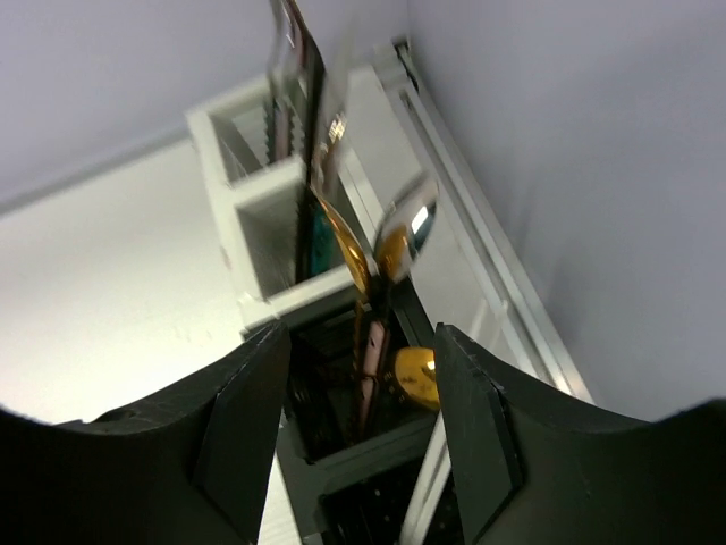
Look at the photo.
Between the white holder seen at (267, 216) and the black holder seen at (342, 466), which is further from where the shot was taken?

The white holder

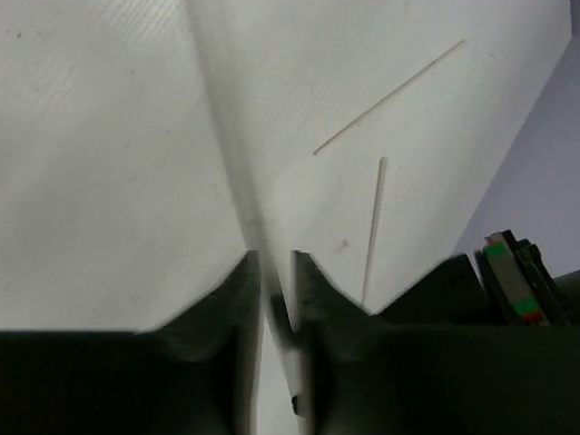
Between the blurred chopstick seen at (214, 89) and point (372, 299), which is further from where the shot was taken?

Point (372, 299)

